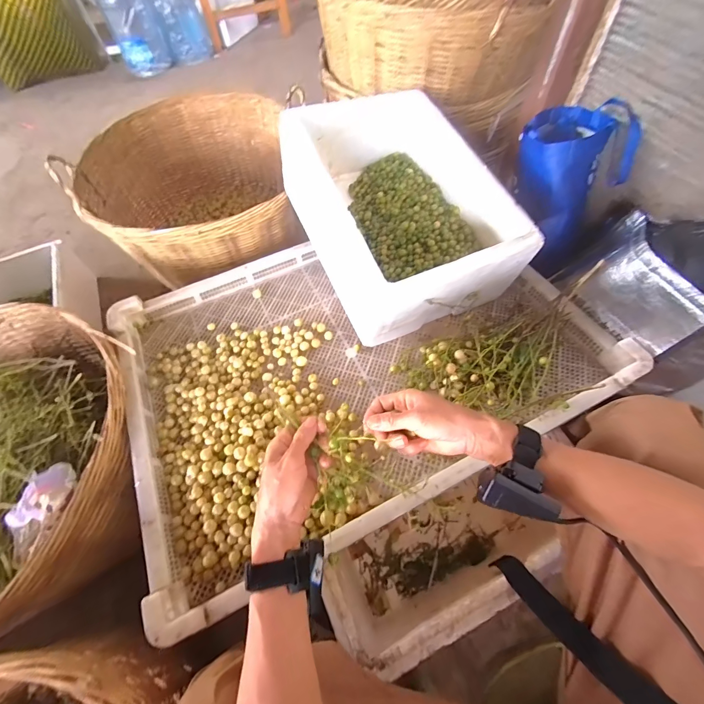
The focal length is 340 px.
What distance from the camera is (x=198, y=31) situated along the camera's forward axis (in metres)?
2.052

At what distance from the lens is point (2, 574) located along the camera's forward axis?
1.459 feet

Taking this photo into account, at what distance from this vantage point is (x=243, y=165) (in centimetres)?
116.0

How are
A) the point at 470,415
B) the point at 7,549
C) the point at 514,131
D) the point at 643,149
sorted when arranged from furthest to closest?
the point at 514,131, the point at 643,149, the point at 7,549, the point at 470,415

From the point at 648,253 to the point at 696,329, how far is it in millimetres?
127

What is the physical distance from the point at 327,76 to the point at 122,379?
89.6cm

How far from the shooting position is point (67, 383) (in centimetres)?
59.4

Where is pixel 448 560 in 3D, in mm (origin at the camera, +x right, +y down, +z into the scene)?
(198, 428, 701)

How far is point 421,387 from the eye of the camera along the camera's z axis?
60.0 cm

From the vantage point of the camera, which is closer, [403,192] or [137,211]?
[403,192]

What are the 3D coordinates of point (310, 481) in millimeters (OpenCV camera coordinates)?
(-47, 147, 390)

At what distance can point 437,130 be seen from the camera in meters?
0.689

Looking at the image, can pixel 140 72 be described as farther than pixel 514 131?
Yes

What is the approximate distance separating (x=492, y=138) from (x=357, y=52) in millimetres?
378

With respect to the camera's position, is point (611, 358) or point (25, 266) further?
point (25, 266)

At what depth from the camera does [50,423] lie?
56.1 centimetres

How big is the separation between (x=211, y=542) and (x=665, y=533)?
1.737 ft

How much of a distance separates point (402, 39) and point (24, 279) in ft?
4.384

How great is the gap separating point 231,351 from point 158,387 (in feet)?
0.488

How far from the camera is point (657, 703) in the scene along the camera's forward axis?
326 mm

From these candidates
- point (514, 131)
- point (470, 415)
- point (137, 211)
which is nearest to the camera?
point (470, 415)

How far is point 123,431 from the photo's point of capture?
583 mm

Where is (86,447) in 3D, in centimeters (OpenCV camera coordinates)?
(-42.6, 15.3, 54.8)
